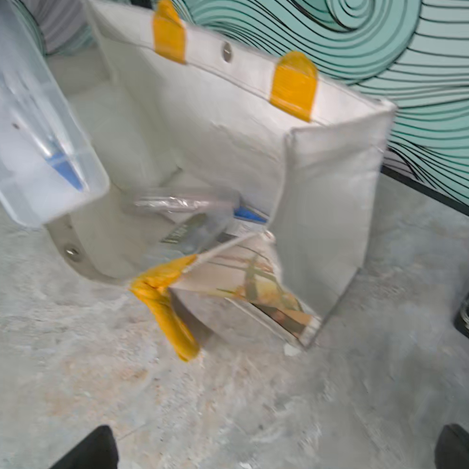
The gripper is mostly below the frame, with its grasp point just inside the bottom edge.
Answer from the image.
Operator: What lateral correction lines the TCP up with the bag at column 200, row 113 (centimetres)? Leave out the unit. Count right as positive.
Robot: -7.1
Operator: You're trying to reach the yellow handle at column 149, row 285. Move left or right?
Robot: left
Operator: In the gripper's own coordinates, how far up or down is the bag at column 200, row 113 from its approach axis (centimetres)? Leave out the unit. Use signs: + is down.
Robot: -7.0
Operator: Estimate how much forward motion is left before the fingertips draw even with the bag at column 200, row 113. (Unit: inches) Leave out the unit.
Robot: 10.9
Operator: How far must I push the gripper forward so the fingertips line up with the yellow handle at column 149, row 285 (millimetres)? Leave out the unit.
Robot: 115
